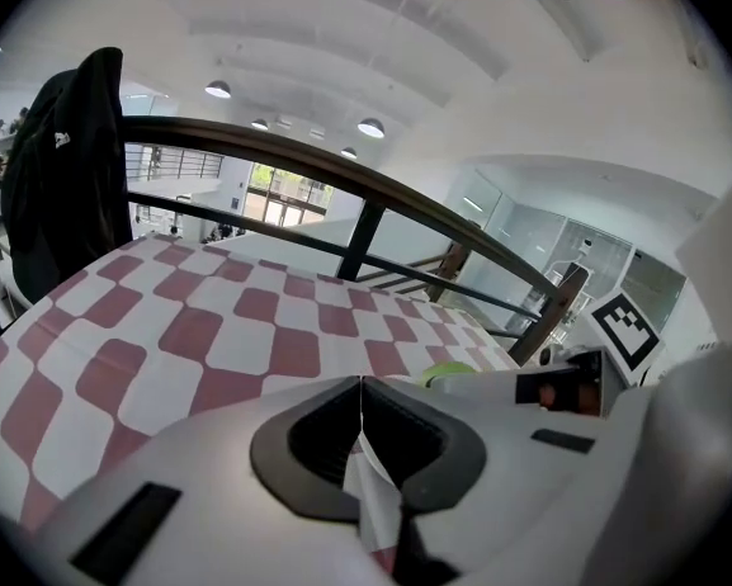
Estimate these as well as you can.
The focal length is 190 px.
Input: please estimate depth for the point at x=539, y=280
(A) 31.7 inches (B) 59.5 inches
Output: (A)
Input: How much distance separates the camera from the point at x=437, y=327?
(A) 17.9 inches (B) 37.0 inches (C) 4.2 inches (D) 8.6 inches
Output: (A)
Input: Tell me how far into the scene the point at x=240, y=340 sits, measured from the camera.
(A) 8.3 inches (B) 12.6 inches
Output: (A)
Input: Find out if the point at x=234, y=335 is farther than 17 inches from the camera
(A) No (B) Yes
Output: (A)
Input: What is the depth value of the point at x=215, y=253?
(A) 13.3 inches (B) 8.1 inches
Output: (A)
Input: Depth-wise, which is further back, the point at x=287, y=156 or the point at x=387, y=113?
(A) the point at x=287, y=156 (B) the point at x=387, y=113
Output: (B)
